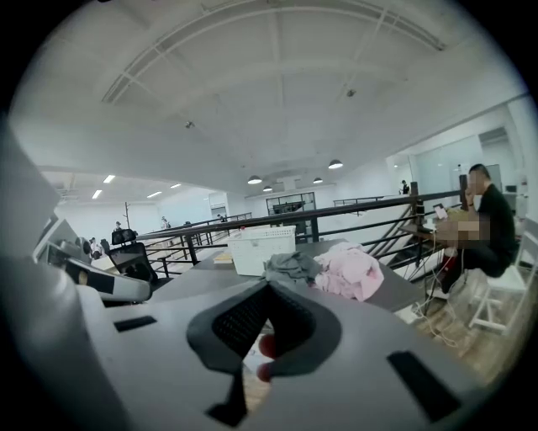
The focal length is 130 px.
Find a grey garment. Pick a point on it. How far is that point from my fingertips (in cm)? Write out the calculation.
Where the fingertips would meet: at (262, 278), depth ≈ 10.7 cm
Grey garment: at (296, 267), depth ≈ 40.8 cm
Forward = object depth - fingertip depth = 40.8 - 10.7 = 30.1 cm
Right of the fingertips ≈ 9.4 cm
Down from the fingertips ≈ 10.9 cm
Distance = √(forward² + right² + down²) = √(30.1² + 9.4² + 10.9²) = 33.4 cm
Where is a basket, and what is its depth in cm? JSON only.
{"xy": [253, 247], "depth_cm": 61.4}
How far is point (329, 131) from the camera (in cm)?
339.8
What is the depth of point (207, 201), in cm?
567.0
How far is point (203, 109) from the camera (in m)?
2.19
